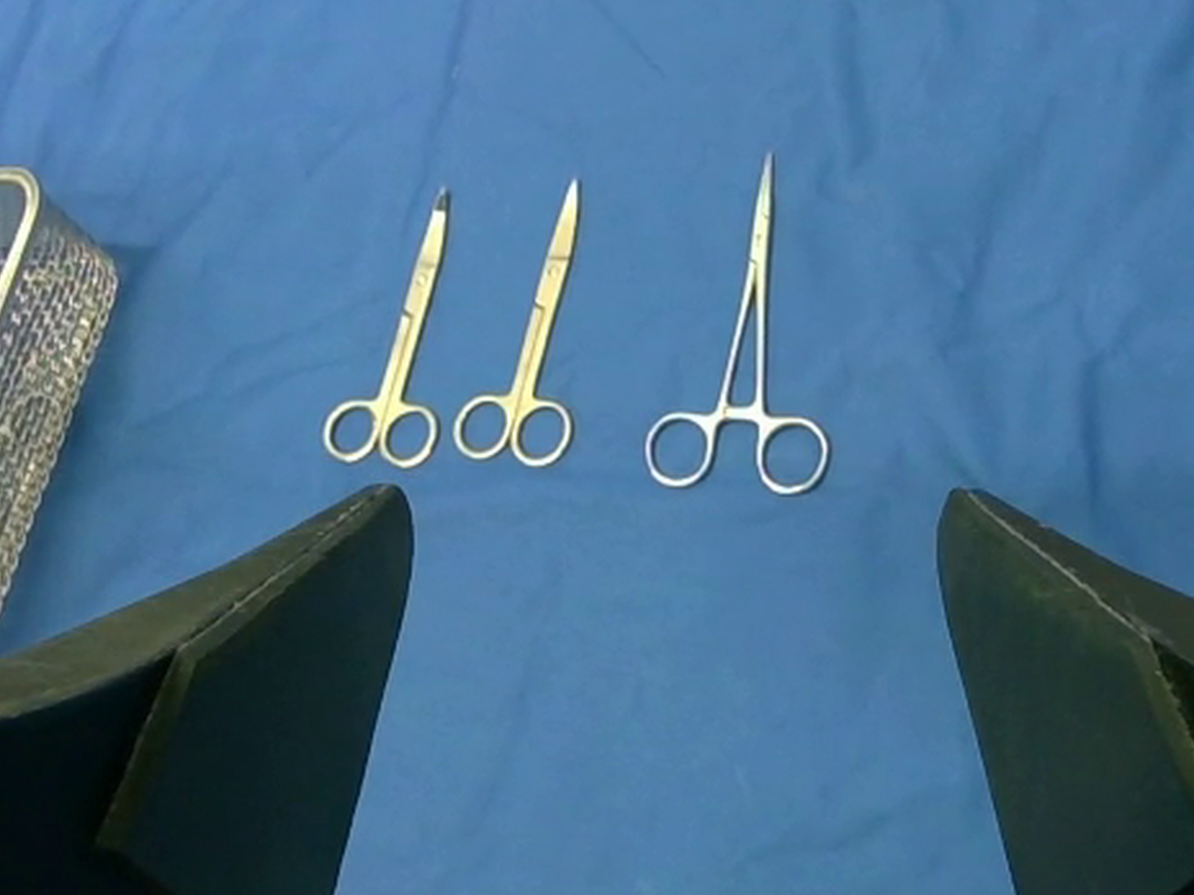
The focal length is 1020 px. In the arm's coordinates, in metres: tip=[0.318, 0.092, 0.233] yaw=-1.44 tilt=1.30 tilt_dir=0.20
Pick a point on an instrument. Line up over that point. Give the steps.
Instrument: at (757, 294)
Spot straight below the gripper: (813, 689)
Error right in the image: about -0.015 m
Error up in the image: about 0.160 m
Image right, in the arm's axes = (cos(yaw), sin(yaw)) = (cos(-1.44), sin(-1.44)) = (0.130, -0.991)
Image up, in the arm's axes = (-sin(yaw), cos(yaw)) = (0.991, 0.130)
Move = error right * image right + error up * image up = -0.015 * (0.130, -0.991) + 0.160 * (0.991, 0.130) = (0.157, 0.036) m
Target = tip + move = (0.318, 0.092) + (0.157, 0.036) = (0.475, 0.128) m
Length of the move = sqrt(0.157^2 + 0.036^2) = 0.161 m
Lined up already (within 0.02 m)? 0.161 >= 0.02, so no
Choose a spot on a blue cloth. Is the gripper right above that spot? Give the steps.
Blue cloth: at (1118, 88)
Spot straight below the gripper: (813, 689)
Error right in the image: about 0.143 m
Error up in the image: about 0.242 m
Image right, in the arm's axes = (cos(yaw), sin(yaw)) = (cos(-1.44), sin(-1.44)) = (0.130, -0.991)
Image up, in the arm's axes = (-sin(yaw), cos(yaw)) = (0.991, 0.130)
Move = error right * image right + error up * image up = 0.143 * (0.130, -0.991) + 0.242 * (0.991, 0.130) = (0.258, -0.110) m
Target = tip + move = (0.318, 0.092) + (0.258, -0.110) = (0.576, -0.018) m
Length of the move = sqrt(0.258^2 + (-0.110)^2) = 0.280 m
Lined up (within 0.02 m)? 0.280 >= 0.02, so no
